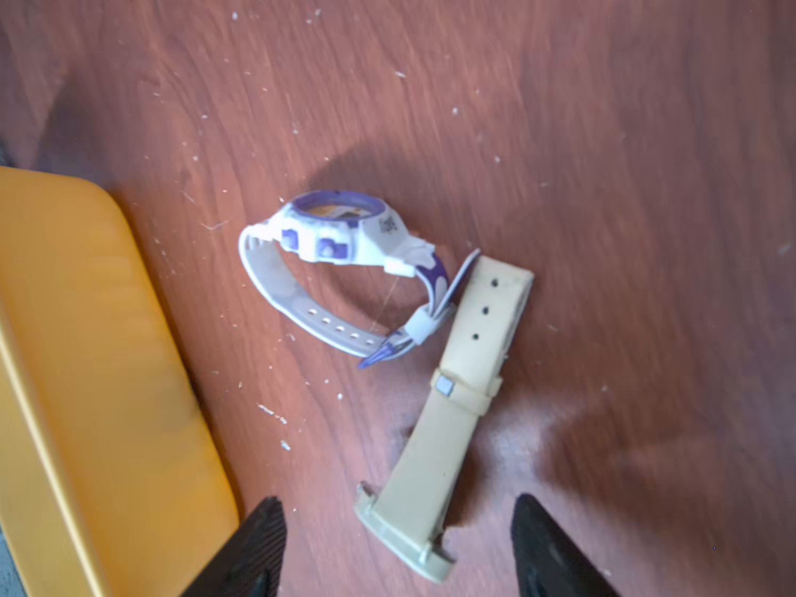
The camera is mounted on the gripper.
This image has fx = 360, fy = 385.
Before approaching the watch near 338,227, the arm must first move 0.016 meters left and 0.068 meters up.
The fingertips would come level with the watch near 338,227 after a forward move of 0.021 meters.
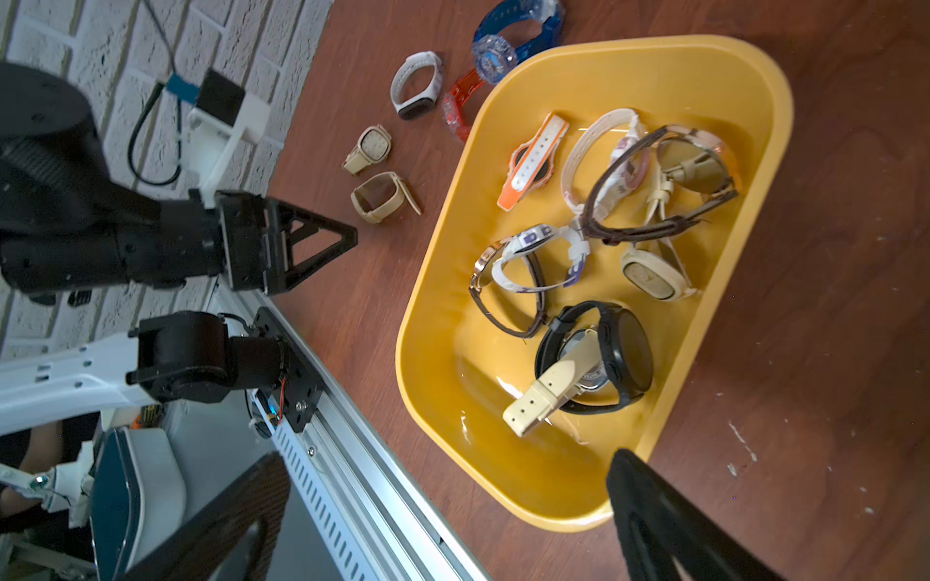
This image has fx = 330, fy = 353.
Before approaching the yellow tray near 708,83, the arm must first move 0.129 meters right and 0.100 meters up.
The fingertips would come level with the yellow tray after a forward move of 0.129 meters.
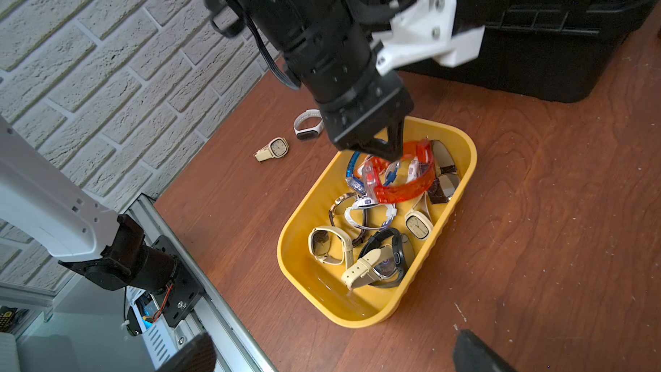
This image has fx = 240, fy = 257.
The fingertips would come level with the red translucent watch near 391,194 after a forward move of 0.207 meters.
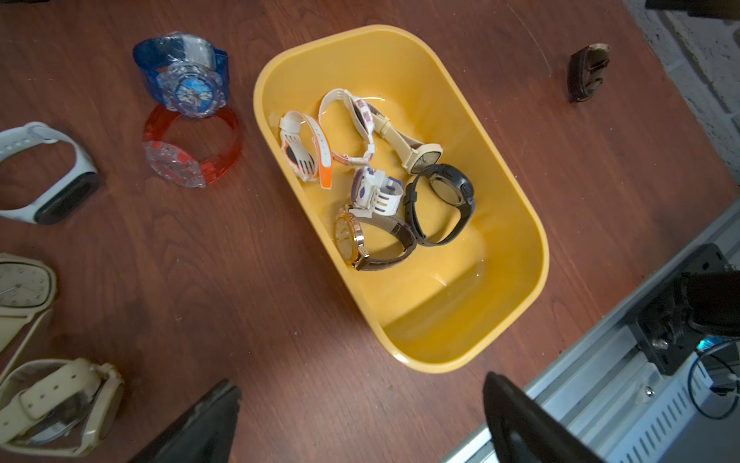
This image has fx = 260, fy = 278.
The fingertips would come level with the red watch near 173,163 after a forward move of 0.125 meters.
